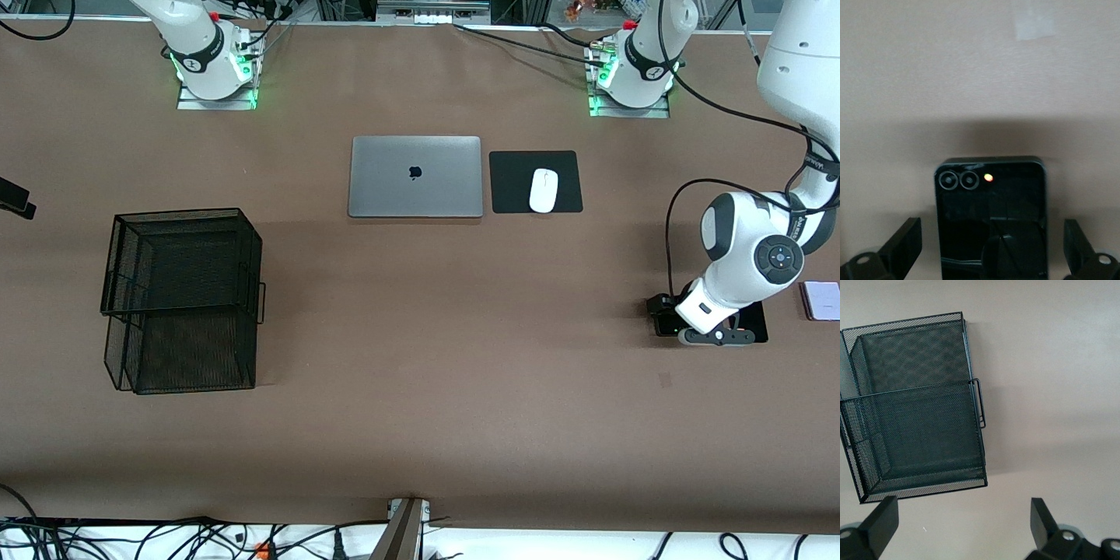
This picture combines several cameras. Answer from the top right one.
How big a vertical shift, in the gripper's frame, aims the gripper at the small squarish black flip phone at (991, 221)? Up 1.0 cm
